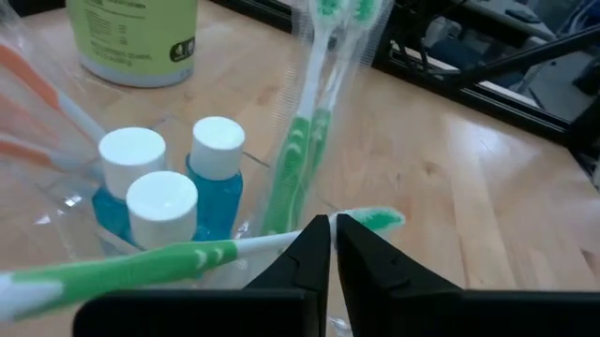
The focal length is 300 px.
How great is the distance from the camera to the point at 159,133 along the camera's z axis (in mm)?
254

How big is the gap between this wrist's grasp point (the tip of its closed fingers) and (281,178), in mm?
30

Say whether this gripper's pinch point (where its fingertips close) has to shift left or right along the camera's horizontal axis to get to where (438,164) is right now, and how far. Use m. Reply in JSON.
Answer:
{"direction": "right", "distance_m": 0.143}

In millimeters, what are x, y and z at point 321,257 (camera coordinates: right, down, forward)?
(4, 20, 72)

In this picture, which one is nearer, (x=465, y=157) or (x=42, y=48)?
(x=42, y=48)

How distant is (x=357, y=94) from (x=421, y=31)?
19.3cm

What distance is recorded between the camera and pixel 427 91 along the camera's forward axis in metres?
0.484

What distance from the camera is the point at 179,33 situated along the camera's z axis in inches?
10.83

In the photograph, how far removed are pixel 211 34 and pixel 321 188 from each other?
287mm

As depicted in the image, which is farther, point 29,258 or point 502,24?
point 502,24

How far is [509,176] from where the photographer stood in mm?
368

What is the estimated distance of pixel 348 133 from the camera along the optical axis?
33.3 centimetres

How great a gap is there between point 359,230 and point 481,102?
487 mm

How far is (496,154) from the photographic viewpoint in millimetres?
397

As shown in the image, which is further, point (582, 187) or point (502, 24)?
point (502, 24)

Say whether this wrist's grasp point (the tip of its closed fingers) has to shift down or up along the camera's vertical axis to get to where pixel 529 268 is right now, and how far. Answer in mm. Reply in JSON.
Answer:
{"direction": "down", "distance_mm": 67}

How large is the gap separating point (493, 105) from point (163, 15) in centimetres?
47.5

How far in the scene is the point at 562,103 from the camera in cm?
305.8

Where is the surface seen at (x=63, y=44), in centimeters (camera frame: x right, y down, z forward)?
(-24.1, -12.8, 30.2)

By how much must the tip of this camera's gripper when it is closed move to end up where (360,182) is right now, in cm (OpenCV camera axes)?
(4.4, -0.9, 17.3)

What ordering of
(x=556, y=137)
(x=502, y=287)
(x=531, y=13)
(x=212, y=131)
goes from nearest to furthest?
(x=212, y=131) → (x=502, y=287) → (x=556, y=137) → (x=531, y=13)

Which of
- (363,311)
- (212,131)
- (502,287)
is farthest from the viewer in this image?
(502,287)

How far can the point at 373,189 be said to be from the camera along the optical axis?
0.920 ft

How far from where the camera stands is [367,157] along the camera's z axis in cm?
31.2

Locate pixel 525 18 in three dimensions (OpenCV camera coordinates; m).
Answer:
(0.663, -0.457, 0.893)

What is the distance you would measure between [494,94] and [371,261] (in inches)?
22.21

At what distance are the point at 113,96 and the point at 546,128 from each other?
59.2 centimetres
